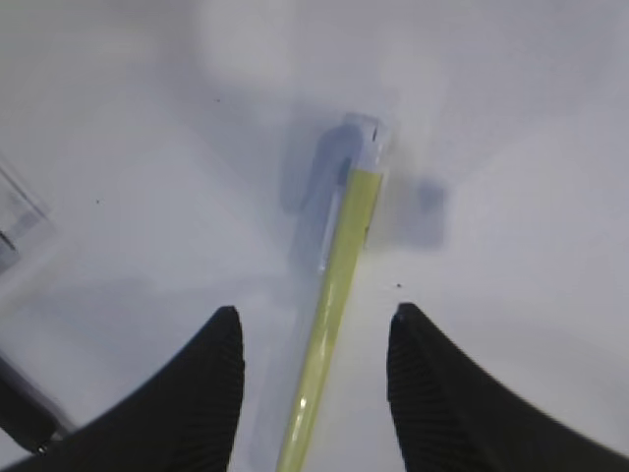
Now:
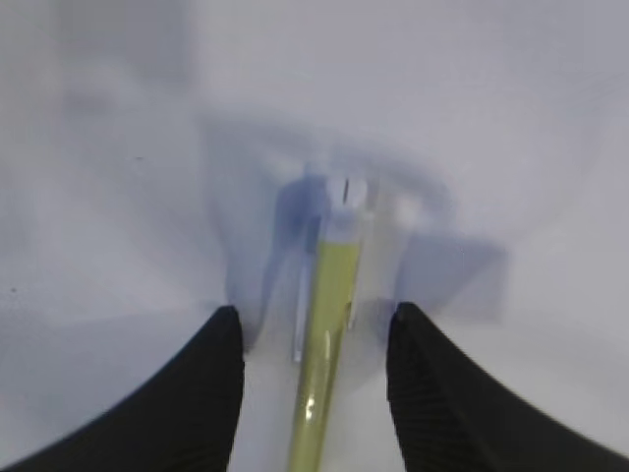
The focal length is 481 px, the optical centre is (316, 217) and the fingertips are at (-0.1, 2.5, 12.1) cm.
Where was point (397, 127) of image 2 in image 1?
[418, 86]
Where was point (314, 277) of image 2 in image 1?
[342, 200]
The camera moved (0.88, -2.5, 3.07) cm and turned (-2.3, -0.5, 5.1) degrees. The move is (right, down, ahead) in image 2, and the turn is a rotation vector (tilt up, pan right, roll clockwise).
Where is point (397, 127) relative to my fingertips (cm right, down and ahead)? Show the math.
Match in image 1: (418, 86)
Lens distortion: small
Corrected for the turn = (418, 86) rotated by (2.3, 0.5, -5.1) degrees = (411, 56)
Disparity in y = 56 - 127 = -71 px
Pixels from centre = 56 - 217 = -161 px
Depth = (focal length * move down - pixels from centre * move ahead) / disparity = (481 * (-2.5) - (-161) * 3.07) / (-71) = (-1202.5 - (-494.27)) / (-71) = -708.23 / (-71) = 10.0 cm
Right of the camera = (x - centre x) * depth / focal length = (397 - 316) * 10.0 / 481 = 1.7 cm
Down from the camera = (y - centre y) * depth / focal length = (127 - 217) * 10.0 / 481 = -1.9 cm
Offset = (right, down, depth) - fingertips = (1.7, -1.9, 10.0) - (-0.1, 2.5, 12.1) = (1.8, -4.4, -2.1) cm
Between the fingers? no
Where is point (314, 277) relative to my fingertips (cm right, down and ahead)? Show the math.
Match in image 1: (342, 200)
Lens distortion: small
Corrected for the turn = (342, 200) rotated by (2.3, 0.5, -5.1) degrees = (344, 178)
Disparity in y = 178 - 277 = -99 px
Pixels from centre = 178 - 217 = -39 px
Depth = (focal length * move down - pixels from centre * move ahead) / disparity = (481 * (-2.5) - (-39) * 3.07) / (-99) = (-1202.5 - (-119.73)) / (-99) = -1082.77 / (-99) = 10.9 cm
Right of the camera = (x - centre x) * depth / focal length = (314 - 316) * 10.9 / 481 = 0.0 cm
Down from the camera = (y - centre y) * depth / focal length = (277 - 217) * 10.9 / 481 = 1.4 cm
Offset = (right, down, depth) - fingertips = (0.0, 1.4, 10.9) - (-0.1, 2.5, 12.1) = (0.1, -1.1, -1.2) cm
Between the fingers? maybe
